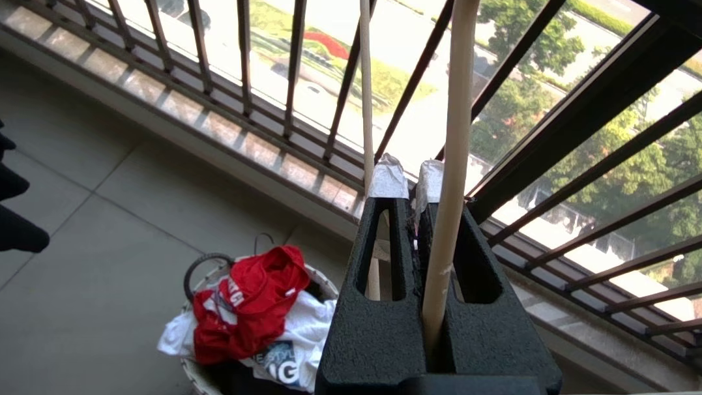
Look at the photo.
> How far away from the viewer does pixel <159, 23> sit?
42.0 inches.
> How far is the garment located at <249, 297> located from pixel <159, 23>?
28.0 inches.
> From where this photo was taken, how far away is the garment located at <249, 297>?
35.4 inches.
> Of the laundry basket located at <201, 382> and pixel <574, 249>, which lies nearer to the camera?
The laundry basket located at <201, 382>.
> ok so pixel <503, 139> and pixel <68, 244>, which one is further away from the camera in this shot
Pixel <68, 244>.
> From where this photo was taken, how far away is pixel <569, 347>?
47.8 inches.
